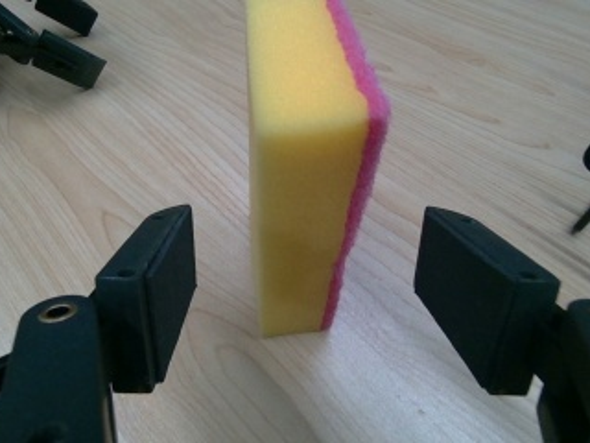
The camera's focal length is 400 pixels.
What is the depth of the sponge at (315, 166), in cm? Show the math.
Physical size ≈ 3.0 cm
Edge pixels: (251, 168), (377, 165)
Size in the image = sqrt((377 - 251)^2 + (168 - 165)^2) = 126 px
Depth = focal length * physical size / size in the image = 400 * 3.0 / 126 = 9.5 cm
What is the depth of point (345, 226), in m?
0.112
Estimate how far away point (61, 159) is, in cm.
23.7
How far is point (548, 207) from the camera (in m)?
0.211
